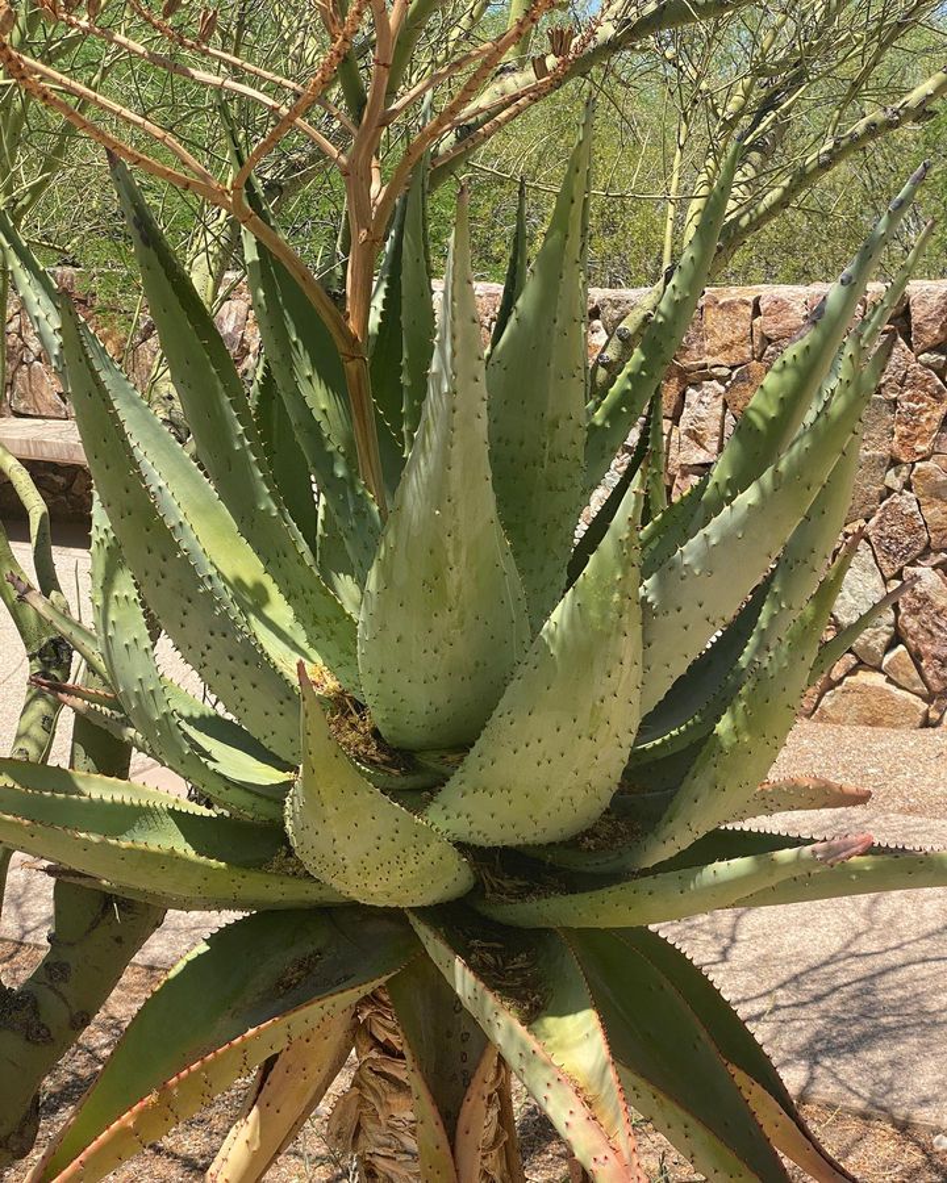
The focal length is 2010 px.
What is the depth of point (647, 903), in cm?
196.0
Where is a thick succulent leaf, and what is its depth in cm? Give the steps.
Pixel: (442, 556)
Edges: (430, 745), (462, 201)
Span in the image = √((462 − 430)² + (745 − 201)²) = 545 px
Physical span ≈ 53.8 cm
Distance = focal length × physical span / span in the image = 2010 × 53.8 / 545 = 198.4 cm
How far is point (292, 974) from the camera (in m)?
2.036
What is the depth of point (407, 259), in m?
2.242
